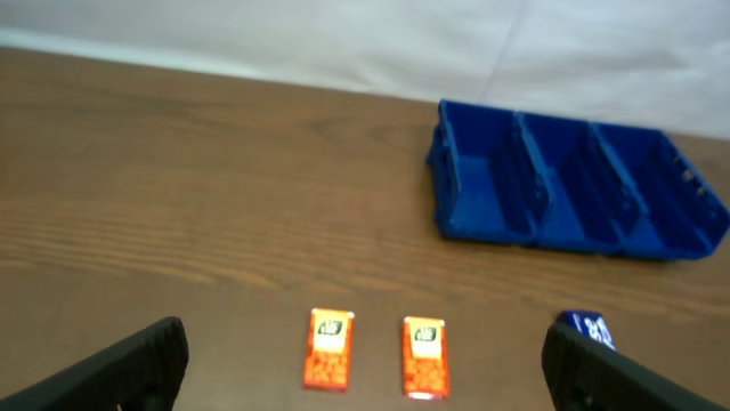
The orange packets at (329, 349), left of the hand or right of it?
Options: left | right
=> left
In the direction the gripper is pointing, how far off is the orange packets at (329, 349)?
Options: 9 cm | 15 cm
=> 15 cm
